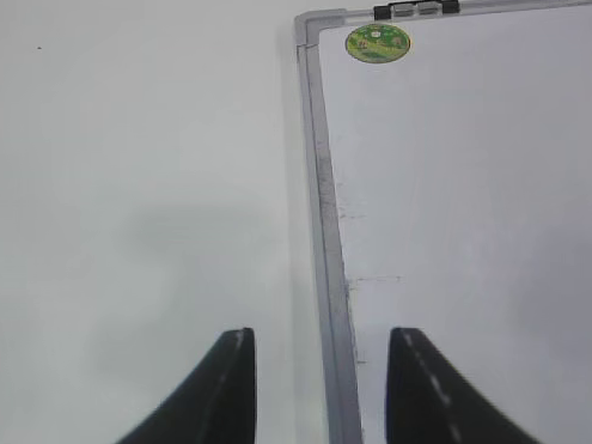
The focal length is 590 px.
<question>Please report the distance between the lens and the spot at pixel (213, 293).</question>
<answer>373 mm.</answer>
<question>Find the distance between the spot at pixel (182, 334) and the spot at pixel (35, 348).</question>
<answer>87 mm.</answer>
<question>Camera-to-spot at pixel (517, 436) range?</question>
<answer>80 mm.</answer>
